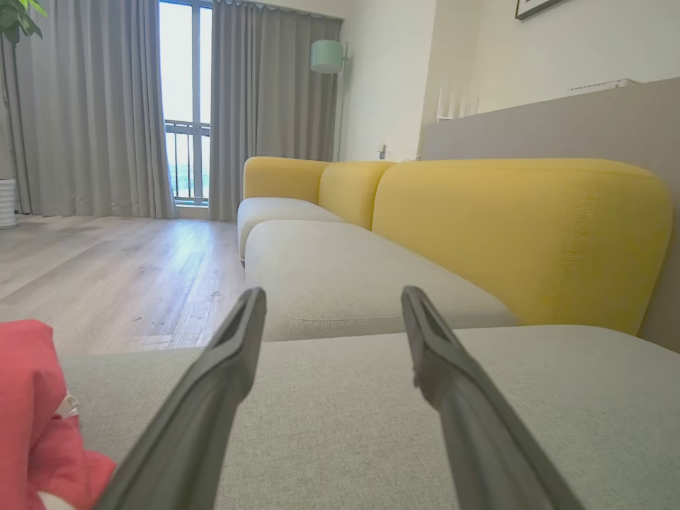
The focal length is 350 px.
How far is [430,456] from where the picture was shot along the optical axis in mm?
267

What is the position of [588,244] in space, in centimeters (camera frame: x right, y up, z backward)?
(51.2, 2.3, -71.5)

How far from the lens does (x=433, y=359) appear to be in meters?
0.078

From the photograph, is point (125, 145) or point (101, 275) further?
point (125, 145)

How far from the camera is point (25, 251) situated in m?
1.963

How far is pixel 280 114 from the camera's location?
3508mm

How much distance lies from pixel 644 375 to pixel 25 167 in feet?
13.695

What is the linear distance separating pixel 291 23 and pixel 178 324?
10.728 feet

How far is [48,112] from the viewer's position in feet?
9.658

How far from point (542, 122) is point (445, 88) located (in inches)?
34.62

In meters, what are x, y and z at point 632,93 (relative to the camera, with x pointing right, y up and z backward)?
(0.752, 0.417, -0.890)

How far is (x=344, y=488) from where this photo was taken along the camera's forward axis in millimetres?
233

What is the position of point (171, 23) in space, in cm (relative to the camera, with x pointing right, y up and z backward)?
(-158.3, 218.0, -322.8)

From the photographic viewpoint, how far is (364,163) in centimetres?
203.4

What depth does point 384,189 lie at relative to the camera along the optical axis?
1649mm

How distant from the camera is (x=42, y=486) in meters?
0.181

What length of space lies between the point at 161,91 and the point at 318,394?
3.676 meters

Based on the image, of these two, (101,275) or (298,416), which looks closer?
(298,416)

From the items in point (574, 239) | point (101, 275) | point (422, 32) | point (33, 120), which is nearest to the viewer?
point (574, 239)

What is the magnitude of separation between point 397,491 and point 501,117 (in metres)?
1.443

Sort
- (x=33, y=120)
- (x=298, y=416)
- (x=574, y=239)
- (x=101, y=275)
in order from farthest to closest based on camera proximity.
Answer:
(x=33, y=120), (x=101, y=275), (x=574, y=239), (x=298, y=416)

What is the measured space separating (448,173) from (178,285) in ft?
4.255

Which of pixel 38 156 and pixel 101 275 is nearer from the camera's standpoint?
pixel 101 275
